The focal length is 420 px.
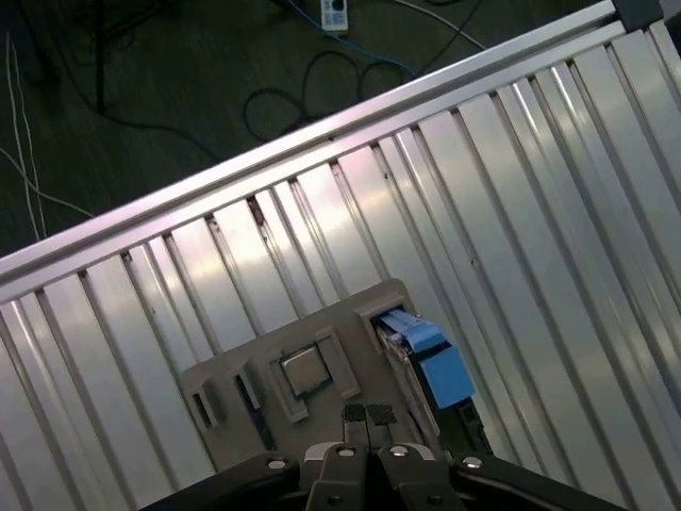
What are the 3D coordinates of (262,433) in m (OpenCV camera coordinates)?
(-0.062, 0.139, 0.338)

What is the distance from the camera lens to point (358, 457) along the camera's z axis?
0.114 meters

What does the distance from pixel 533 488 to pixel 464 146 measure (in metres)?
0.327

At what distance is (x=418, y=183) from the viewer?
0.378 meters

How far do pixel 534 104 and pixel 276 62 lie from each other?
1.007m

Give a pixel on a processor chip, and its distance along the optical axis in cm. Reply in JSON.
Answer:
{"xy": [305, 371], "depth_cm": 35.1}

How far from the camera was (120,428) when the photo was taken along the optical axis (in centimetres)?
36.0

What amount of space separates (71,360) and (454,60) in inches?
49.46

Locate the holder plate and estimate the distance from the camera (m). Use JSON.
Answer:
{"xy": [245, 378], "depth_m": 0.334}

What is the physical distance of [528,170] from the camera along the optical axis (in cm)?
38.2

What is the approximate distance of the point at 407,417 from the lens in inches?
13.92

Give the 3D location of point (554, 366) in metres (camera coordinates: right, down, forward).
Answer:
(0.193, 0.094, 0.374)

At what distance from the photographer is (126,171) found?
1.194 metres

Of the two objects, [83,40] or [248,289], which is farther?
[83,40]

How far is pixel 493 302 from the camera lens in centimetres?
37.8

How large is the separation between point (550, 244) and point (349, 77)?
1008 millimetres

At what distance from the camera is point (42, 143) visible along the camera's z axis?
119.1 cm

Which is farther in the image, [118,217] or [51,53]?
[51,53]

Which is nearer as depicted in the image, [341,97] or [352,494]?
[352,494]
